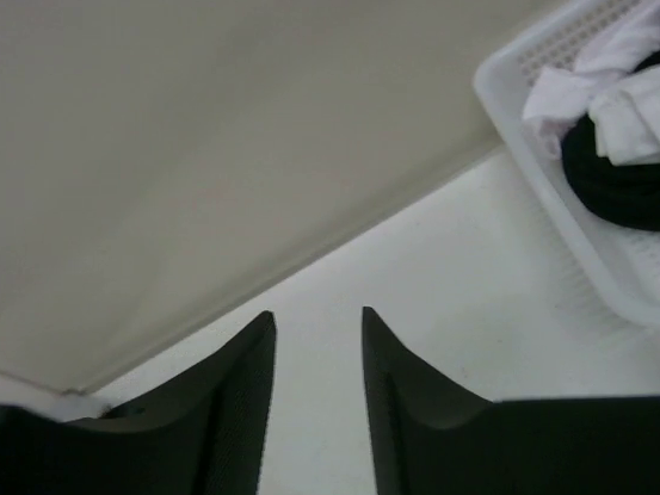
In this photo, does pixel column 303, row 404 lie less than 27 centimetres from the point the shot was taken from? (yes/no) No
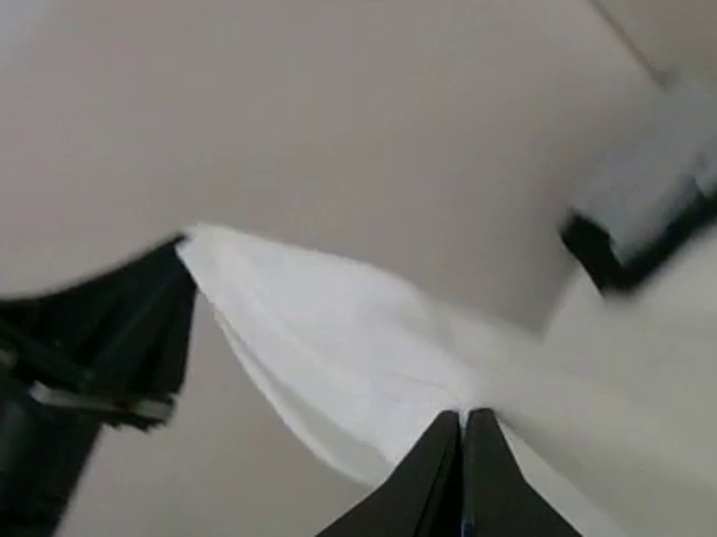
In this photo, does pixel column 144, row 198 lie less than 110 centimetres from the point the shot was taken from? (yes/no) Yes
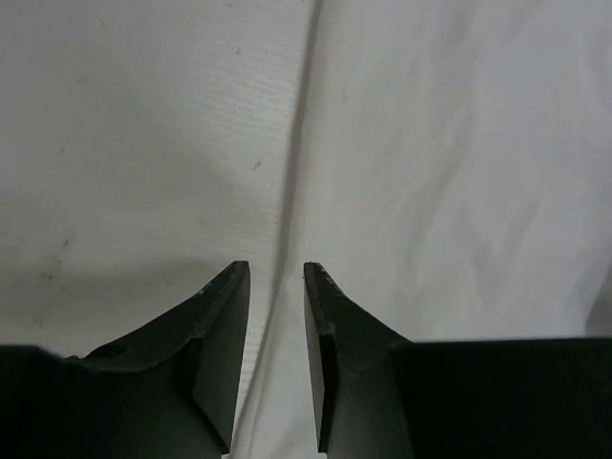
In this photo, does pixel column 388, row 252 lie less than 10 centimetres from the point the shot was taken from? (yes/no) No
